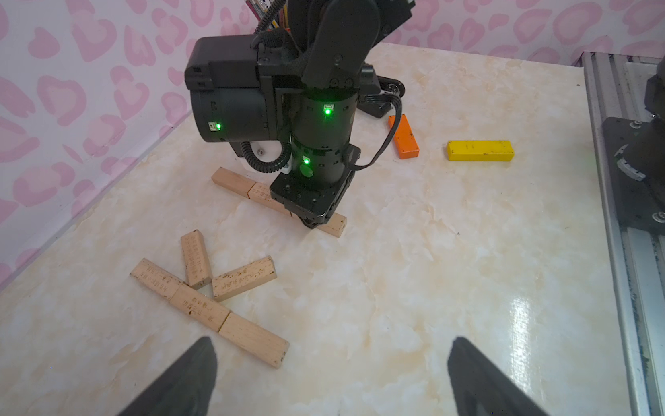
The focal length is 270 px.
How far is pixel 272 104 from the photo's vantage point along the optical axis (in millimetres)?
186

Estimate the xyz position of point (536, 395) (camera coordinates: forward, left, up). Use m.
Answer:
(0.260, -0.190, -0.163)

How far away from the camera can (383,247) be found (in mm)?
352

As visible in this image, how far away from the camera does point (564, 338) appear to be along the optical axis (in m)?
0.28

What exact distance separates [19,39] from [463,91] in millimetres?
675

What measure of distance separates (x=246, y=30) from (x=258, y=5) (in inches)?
9.90

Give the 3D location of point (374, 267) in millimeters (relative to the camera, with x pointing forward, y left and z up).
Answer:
(339, -52, -68)

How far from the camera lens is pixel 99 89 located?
42.9cm

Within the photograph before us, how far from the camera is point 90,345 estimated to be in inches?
12.55

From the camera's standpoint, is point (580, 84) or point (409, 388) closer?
point (409, 388)

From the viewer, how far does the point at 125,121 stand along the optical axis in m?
0.48

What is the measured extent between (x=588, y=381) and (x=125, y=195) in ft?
2.07

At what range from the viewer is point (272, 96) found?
18.3 centimetres

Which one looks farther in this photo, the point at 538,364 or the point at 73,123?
the point at 73,123

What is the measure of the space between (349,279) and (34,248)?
18.95 inches

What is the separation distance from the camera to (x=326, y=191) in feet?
0.88

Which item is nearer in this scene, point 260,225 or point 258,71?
point 258,71

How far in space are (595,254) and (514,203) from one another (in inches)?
3.80

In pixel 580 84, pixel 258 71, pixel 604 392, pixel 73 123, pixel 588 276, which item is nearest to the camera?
pixel 258 71

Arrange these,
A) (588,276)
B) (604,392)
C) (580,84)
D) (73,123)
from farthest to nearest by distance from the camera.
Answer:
1. (580,84)
2. (73,123)
3. (588,276)
4. (604,392)

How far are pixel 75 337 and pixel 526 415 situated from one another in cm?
44.7

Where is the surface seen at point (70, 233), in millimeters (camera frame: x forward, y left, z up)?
(410, 398, -35)

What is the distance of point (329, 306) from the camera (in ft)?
1.04
